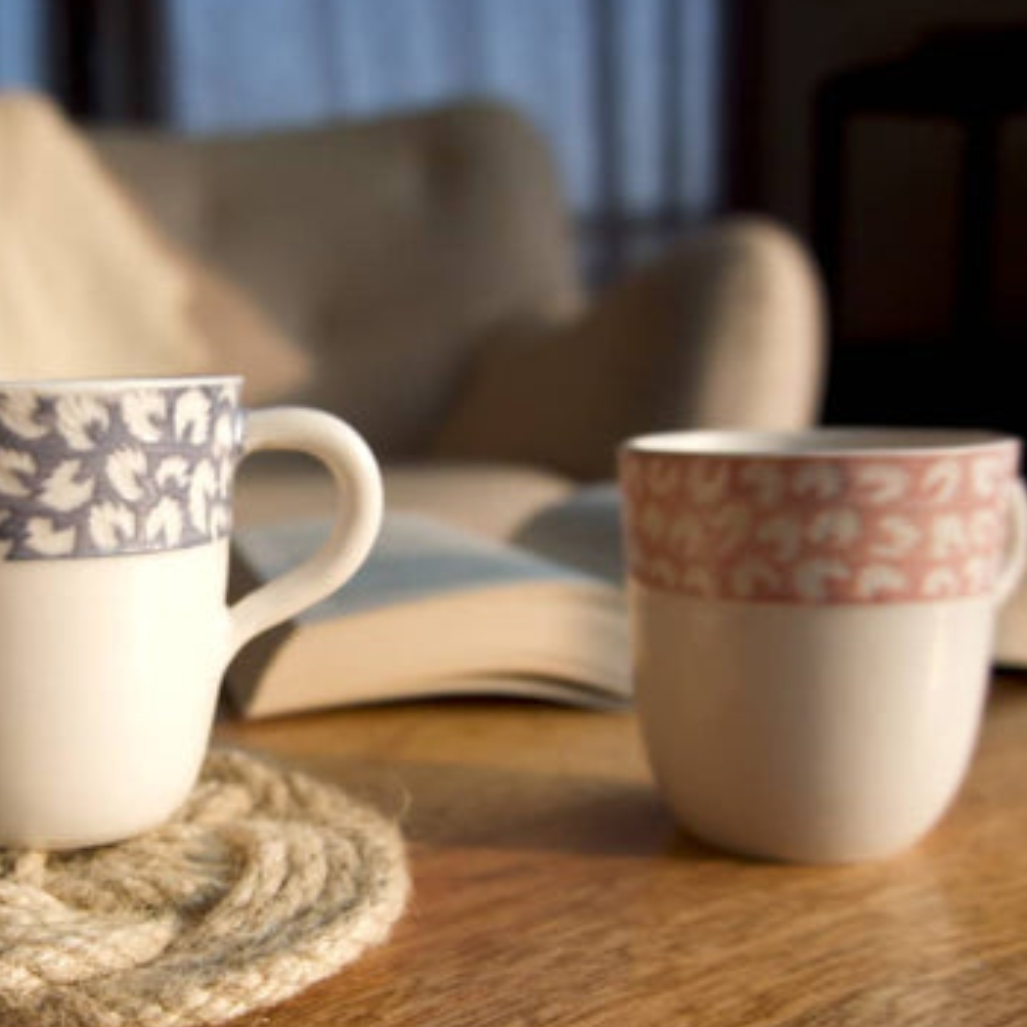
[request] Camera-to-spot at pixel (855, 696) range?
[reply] 466 millimetres
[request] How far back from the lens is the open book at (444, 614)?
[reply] 632 millimetres
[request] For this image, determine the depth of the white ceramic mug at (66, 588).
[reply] 431 millimetres
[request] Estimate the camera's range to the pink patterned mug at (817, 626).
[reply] 463 millimetres
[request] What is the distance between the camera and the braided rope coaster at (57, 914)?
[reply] 422 millimetres
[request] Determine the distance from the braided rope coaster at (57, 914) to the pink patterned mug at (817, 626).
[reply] 182 millimetres
